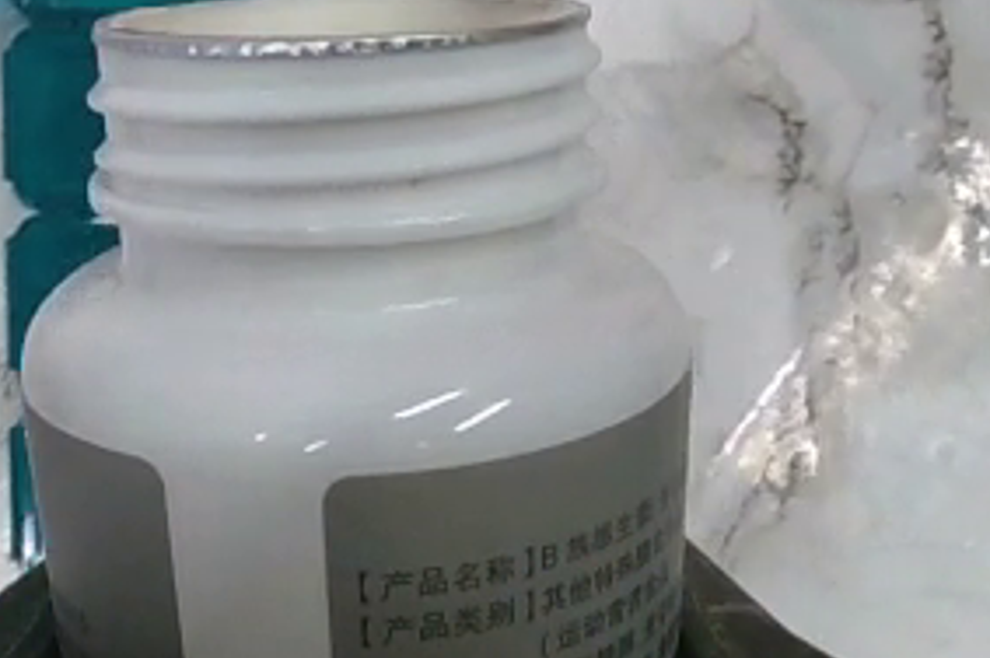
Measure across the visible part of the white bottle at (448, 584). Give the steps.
True size ≈ 4.5 cm
Endpoints: (54, 584), (676, 584)
Size in the image = 676 - 54 = 622 px
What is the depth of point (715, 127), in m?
0.25
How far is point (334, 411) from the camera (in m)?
0.08
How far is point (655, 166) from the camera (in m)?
0.24
